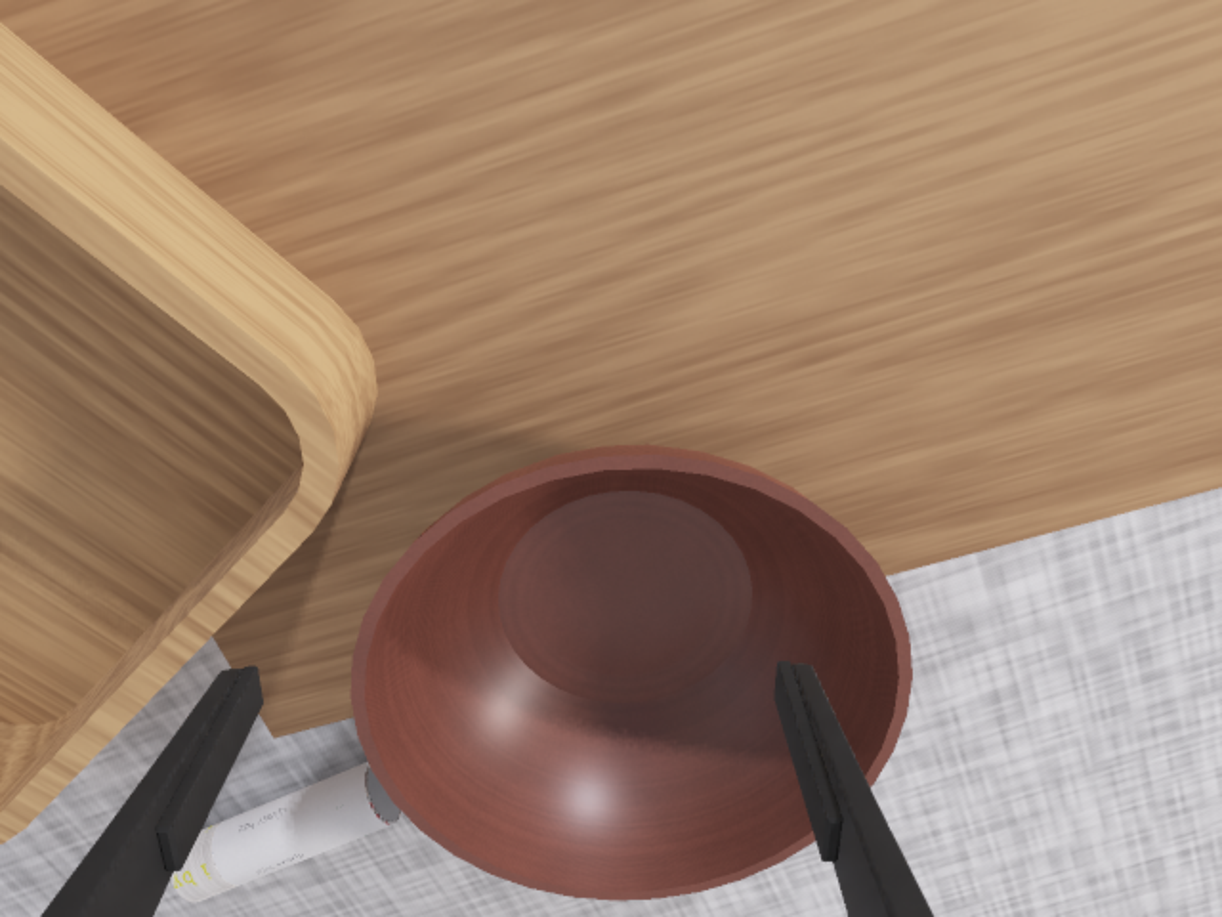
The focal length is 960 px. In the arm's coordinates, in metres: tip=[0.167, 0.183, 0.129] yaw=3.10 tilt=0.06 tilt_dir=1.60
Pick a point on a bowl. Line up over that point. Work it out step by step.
Bowl: at (621, 671)
Where the gripper would land: (537, 476)
Gap right in the image ~ 0.020 m
Gap up in the image ~ -0.069 m
Image right, in the arm's axes = (cos(yaw), sin(yaw)) = (cos(3.10), sin(3.10)) = (-0.999, 0.042)
Image up, in the arm's axes = (-sin(yaw), cos(yaw)) = (-0.042, -0.999)
Move = gap right * image right + gap up * image up = 0.020 * (-0.999, 0.042) + (-0.069) * (-0.042, -0.999) = (-0.017, 0.070) m
New position = tip + move = (0.167, 0.183) + (-0.017, 0.070) = (0.150, 0.253) m
Length of the move = sqrt((-0.017)**2 + 0.070**2) = 0.072 m
Lined up already (within 0.02 m)? 0.072 >= 0.02, so no
